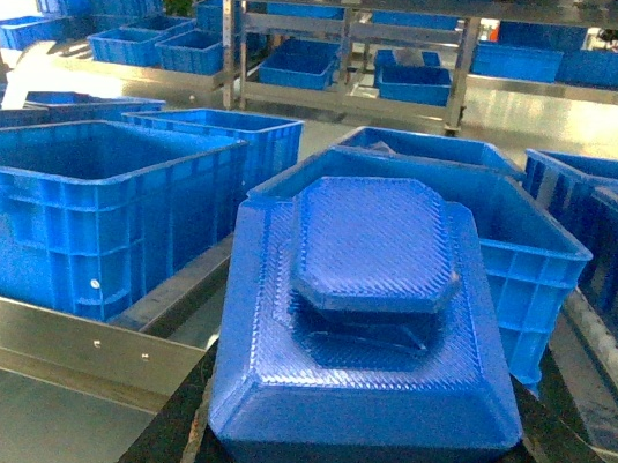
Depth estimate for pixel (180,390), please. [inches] It's roughly 3 in from the lens.
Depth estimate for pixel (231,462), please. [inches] It's roughly 3 in from the lens.
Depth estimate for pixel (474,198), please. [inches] It's roughly 32 in from the lens.
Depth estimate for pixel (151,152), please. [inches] It's roughly 35 in from the lens.
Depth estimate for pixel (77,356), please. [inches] It's roughly 20 in from the lens.
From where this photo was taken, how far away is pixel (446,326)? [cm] Depth: 7 cm.
